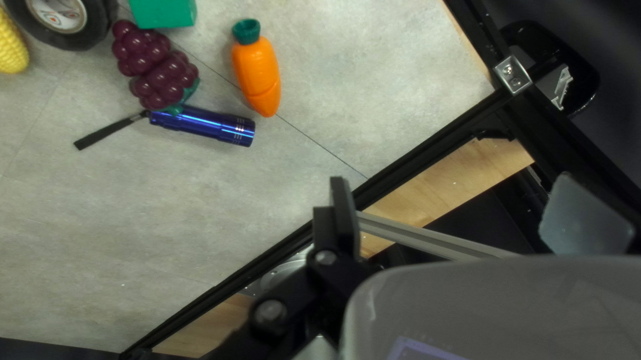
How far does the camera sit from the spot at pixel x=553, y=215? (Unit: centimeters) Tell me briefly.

Around 14.8 cm.

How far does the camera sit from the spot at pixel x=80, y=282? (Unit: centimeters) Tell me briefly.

Around 49.4 cm.

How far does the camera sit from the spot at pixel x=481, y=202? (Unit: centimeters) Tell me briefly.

Around 59.7 cm.

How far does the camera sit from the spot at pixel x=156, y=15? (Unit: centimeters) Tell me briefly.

Around 23.4 cm.

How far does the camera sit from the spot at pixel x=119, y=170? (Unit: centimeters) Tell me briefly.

Around 36.0 cm.

